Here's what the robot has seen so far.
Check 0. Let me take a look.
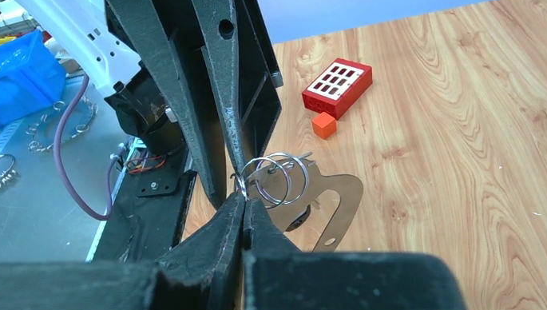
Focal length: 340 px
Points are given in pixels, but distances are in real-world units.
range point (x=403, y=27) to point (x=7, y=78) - 80 cm
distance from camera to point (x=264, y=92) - 20 cm
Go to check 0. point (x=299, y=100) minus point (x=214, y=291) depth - 51 cm
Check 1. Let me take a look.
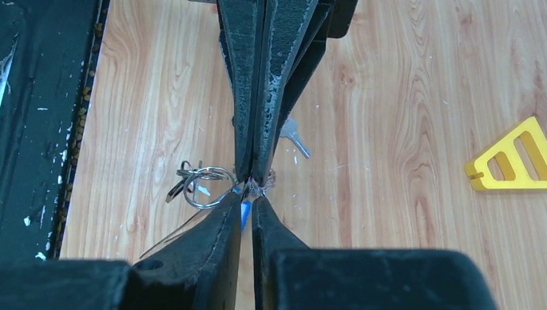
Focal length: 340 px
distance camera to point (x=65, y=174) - 30 cm
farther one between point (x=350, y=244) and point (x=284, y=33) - point (x=350, y=244)
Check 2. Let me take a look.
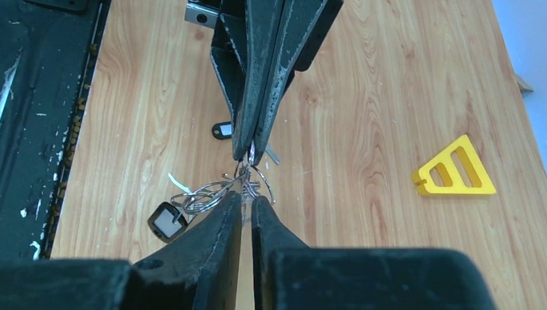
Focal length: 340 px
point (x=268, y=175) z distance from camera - 41 cm
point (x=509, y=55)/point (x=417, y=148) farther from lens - point (x=509, y=55)
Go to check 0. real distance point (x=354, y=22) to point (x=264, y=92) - 59 cm
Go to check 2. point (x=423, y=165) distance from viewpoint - 48 cm
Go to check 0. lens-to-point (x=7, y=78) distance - 69 cm
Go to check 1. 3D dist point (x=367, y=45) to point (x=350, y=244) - 25 cm
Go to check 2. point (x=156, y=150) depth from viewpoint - 38 cm
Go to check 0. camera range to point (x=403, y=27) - 63 cm
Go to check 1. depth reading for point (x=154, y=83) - 35 cm
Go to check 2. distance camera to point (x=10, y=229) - 30 cm
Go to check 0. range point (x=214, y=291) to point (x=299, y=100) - 53 cm
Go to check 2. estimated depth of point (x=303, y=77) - 49 cm
